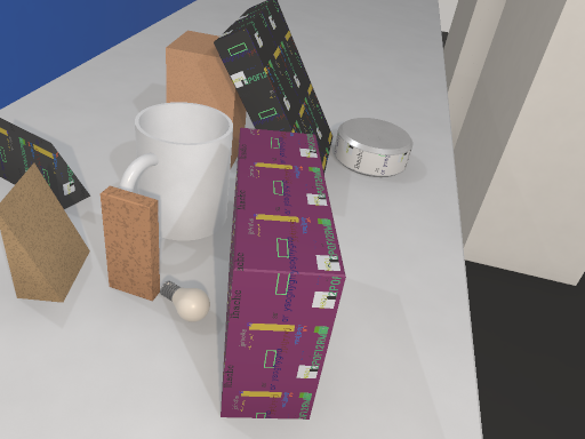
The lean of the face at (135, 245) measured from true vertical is 0 degrees.
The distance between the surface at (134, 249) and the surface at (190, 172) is 7.9 centimetres.
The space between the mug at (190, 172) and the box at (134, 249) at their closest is 2.5 centimetres.
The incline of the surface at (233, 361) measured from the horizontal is 90 degrees.
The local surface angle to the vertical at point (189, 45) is 89 degrees.
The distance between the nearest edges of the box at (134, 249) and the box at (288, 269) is 5.0 centimetres.
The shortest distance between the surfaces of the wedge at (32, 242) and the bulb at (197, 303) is 6.7 centimetres.
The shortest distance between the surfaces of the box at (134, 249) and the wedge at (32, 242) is 2.6 centimetres.
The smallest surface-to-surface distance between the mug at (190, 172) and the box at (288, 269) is 3.2 centimetres.
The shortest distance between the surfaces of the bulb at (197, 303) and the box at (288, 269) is 1.2 centimetres.
